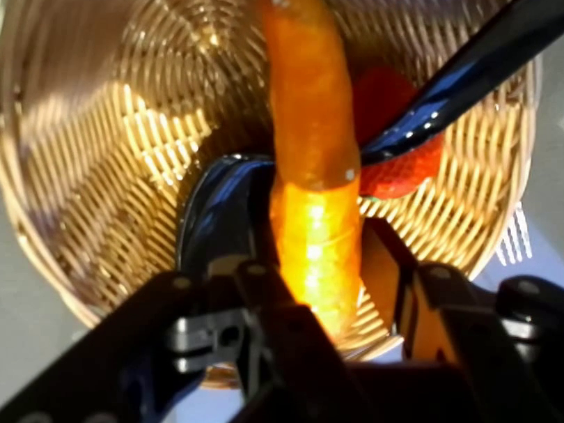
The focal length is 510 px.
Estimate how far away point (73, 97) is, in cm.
14.9
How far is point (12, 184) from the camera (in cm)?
12.8
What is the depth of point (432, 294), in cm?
11.9
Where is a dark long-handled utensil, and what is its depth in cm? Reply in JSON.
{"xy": [480, 72], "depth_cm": 13.5}
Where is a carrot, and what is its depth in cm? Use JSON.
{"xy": [308, 100], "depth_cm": 14.6}
